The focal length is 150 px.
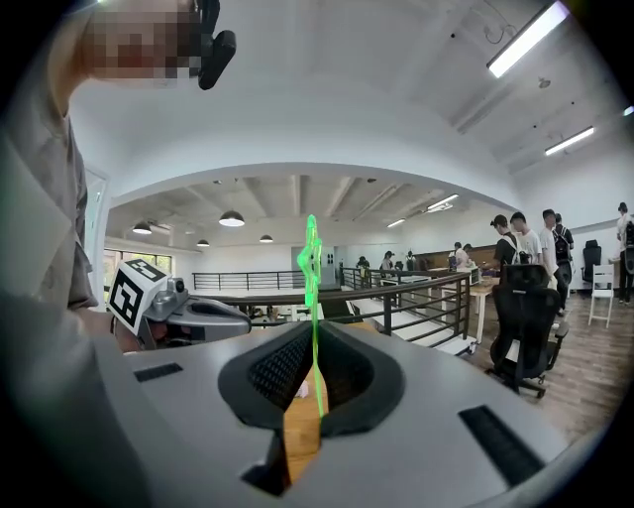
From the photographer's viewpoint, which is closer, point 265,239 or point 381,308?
point 381,308

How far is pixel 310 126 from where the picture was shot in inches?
49.02

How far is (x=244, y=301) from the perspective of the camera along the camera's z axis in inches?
43.08

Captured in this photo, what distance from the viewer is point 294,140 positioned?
3.972 ft

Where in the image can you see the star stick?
[311,289]

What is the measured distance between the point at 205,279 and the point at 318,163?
24.602 feet

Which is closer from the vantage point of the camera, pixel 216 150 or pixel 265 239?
pixel 216 150

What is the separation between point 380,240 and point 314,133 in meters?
6.213

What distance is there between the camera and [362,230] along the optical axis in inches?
260.39

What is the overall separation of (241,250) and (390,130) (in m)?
6.634

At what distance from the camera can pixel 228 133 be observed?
3.765 feet

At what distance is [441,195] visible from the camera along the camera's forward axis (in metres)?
3.884

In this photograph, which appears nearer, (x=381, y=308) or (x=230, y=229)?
(x=381, y=308)

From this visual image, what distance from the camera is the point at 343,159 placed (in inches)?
48.96

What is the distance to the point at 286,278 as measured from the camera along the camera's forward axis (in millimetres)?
6556

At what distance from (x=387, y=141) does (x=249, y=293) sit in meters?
6.914

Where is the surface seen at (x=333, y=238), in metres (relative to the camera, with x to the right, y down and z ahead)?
(0.641, -0.470, 6.472)

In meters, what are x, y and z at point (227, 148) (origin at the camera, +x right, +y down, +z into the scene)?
(-0.868, -0.961, 1.135)
